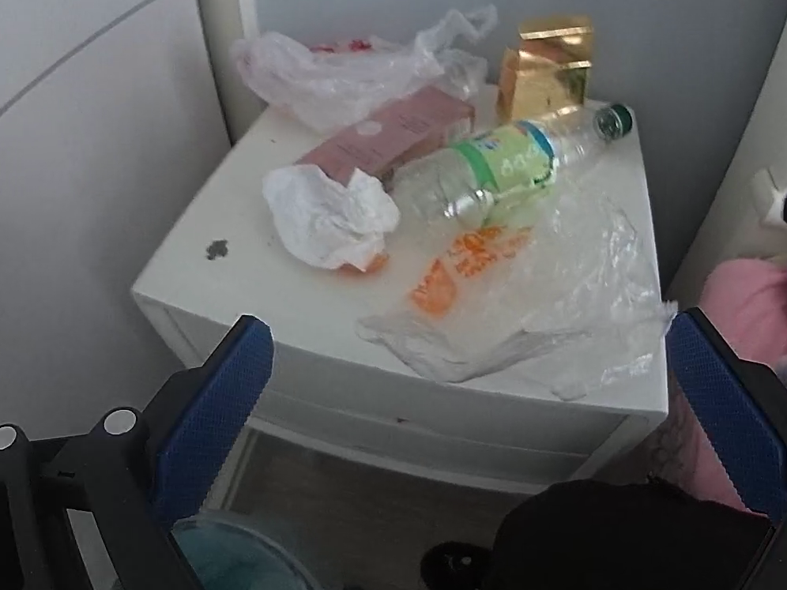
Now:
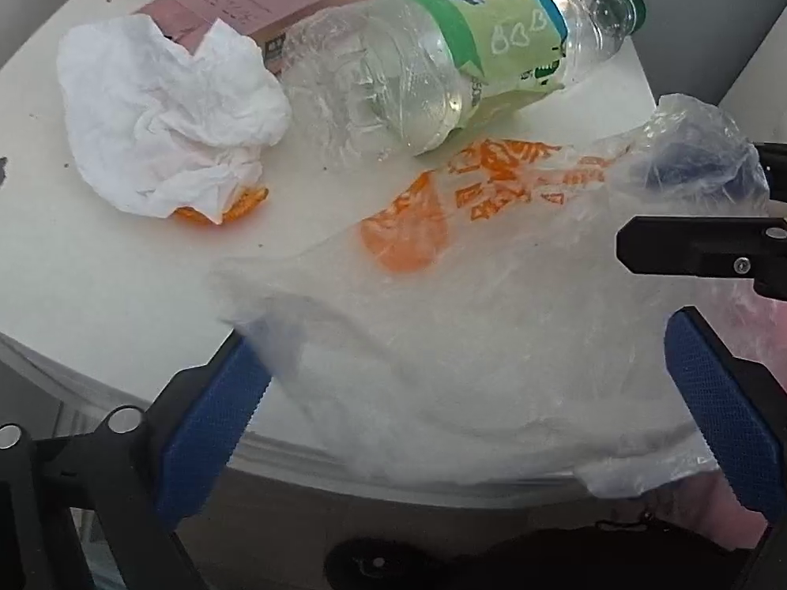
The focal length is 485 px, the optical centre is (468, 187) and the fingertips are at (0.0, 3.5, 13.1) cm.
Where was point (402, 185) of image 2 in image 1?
[462, 249]
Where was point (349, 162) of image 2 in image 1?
[432, 237]
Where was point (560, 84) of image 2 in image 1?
[553, 184]
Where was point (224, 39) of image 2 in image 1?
[361, 179]
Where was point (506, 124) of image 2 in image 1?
[520, 212]
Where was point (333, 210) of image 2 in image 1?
[426, 262]
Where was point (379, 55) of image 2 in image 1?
[440, 185]
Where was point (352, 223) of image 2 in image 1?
[436, 269]
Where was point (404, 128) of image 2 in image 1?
[458, 220]
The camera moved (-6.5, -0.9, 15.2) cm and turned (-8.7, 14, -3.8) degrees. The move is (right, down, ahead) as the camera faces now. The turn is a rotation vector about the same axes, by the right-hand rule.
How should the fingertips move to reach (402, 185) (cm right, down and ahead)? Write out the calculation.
Match in image 1: (462, 249)
Lens distortion: small
Corrected for the turn = (462, 249) rotated by (8.7, -14, 3.8) degrees = (339, 171)
Parallax in x = 339 − 402 = -63 px
Pixels from centre = 339 − 468 = -129 px
Depth = (focal length × move right − pixels from centre × move ahead) / parallax = (485 × (-6.5) − (-129) × 15.2) / (-63) = (-3152.5 − (-1960.8)) / (-63) = -1191.7 / (-63) = 18.9 cm
Right of the camera = (x − centre x) × depth / focal length = (402 − 468) × 18.9 / 485 = -2.6 cm
Down from the camera = (y − centre y) × depth / focal length = (185 − 187) × 18.9 / 485 = -0.1 cm
Offset = (right, down, depth) − fingertips = (-2.6, -0.1, 18.9) − (0.0, 3.5, 13.1) = (-2.6, -3.6, 5.8) cm
Between the fingers? no
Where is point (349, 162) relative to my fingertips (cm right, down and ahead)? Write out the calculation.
Match in image 1: (432, 237)
Lens distortion: too large to triangulate
Depth ≈ 19.3 cm
Right of the camera = (x − centre x) × depth / focal length = (349 − 468) × 19.3 / 485 = -4.7 cm
Down from the camera = (y − centre y) × depth / focal length = (162 − 187) × 19.3 / 485 = -1.0 cm
Offset = (right, down, depth) − fingertips = (-4.7, -1.0, 19.3) − (0.0, 3.5, 13.1) = (-4.7, -4.5, 6.2) cm
Between the fingers? no
